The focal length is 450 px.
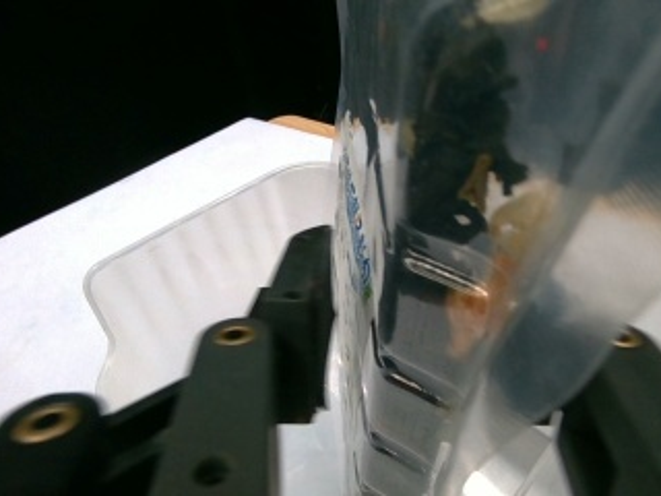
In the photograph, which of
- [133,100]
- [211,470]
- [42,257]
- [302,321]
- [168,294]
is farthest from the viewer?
[133,100]

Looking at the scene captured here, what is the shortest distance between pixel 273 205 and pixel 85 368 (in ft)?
0.50

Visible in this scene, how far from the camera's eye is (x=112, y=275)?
0.635 feet

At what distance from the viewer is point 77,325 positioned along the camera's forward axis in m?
0.31

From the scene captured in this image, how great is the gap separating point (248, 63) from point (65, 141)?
1.779ft

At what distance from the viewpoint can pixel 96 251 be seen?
0.37 meters

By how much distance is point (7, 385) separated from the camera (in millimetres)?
274

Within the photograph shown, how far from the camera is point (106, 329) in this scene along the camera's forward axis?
0.20m

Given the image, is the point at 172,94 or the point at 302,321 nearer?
the point at 302,321

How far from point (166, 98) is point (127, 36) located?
163mm

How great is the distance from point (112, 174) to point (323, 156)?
0.89m

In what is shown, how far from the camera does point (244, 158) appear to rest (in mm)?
462

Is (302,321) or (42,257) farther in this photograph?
(42,257)

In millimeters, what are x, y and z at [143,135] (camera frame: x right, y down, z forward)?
(-472, -287, 1173)

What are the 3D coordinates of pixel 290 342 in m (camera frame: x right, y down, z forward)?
(-0.007, 0.017, 0.080)

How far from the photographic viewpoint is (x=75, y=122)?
1.05 metres

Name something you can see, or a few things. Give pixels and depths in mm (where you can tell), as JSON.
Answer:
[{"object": "tub", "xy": [180, 280], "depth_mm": 214}, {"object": "bag", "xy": [461, 257]}]

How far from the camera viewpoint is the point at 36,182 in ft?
3.38
